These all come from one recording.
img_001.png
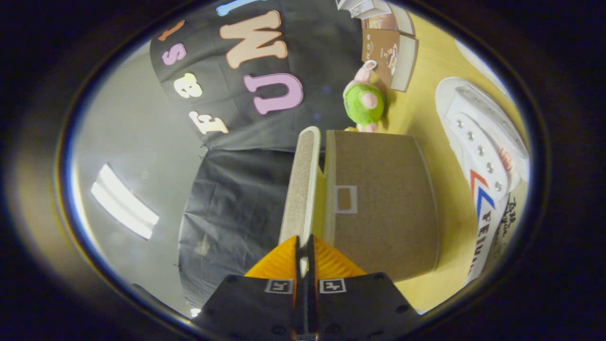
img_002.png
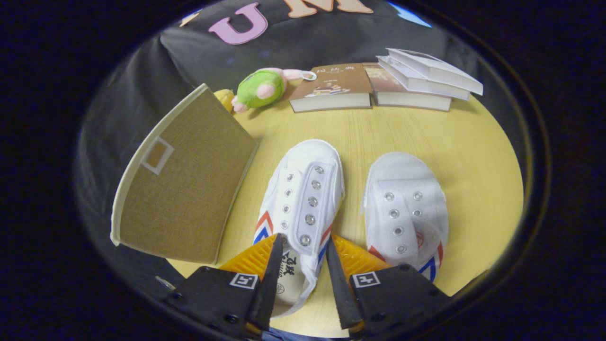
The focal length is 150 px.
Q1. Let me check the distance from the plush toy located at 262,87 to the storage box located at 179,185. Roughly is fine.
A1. 29 centimetres.

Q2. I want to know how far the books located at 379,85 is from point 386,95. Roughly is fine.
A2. 4 centimetres.

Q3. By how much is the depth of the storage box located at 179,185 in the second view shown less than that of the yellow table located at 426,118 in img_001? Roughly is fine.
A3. 4 centimetres.

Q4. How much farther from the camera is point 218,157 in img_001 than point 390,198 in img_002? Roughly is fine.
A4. 111 centimetres.

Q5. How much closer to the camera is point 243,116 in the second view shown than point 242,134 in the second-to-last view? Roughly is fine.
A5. 69 centimetres.

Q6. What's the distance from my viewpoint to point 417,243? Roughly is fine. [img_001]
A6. 14 centimetres.

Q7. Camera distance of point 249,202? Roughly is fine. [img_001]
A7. 97 centimetres.

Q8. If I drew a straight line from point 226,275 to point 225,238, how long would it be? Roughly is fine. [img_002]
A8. 18 centimetres.

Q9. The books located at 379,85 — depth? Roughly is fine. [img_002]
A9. 24 centimetres.

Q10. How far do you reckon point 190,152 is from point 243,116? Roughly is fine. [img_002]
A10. 29 centimetres.

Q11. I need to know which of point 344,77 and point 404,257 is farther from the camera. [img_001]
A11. Point 344,77.

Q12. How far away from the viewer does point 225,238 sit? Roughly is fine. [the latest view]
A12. 21 centimetres.

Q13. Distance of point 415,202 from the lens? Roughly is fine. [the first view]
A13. 17 centimetres.

